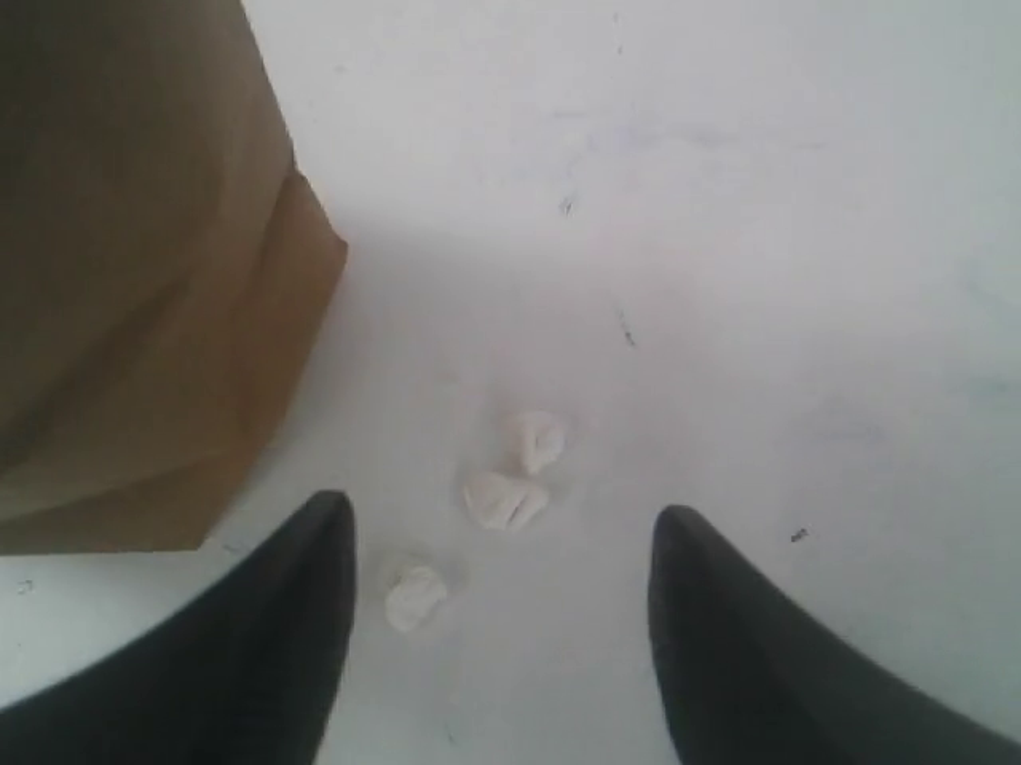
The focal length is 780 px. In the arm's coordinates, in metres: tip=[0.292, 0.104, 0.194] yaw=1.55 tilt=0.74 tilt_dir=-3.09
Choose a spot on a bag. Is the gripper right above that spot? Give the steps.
Bag: pixel (128, 286)
Spot straight below the gripper: (525, 625)
Offset right in the picture ~ -0.094 m
Offset up in the picture ~ 0.070 m
Picture right, in the arm's axes = (cos(yaw), sin(yaw)) = (cos(1.55), sin(1.55)) = (0.021, 1.000)
Picture up, in the arm's axes = (-sin(yaw), cos(yaw)) = (-1.000, 0.021)
Move = offset right * picture right + offset up * picture up = -0.094 * (0.021, 1.000) + 0.070 * (-1.000, 0.021) = (-0.072, -0.093) m
Target = tip + move = (0.292, 0.104) + (-0.072, -0.093) = (0.220, 0.011) m
Length of the move = sqrt((-0.072)**2 + (-0.093)**2) = 0.118 m
Lined up (within 0.02 m)? 0.118 >= 0.02, so no
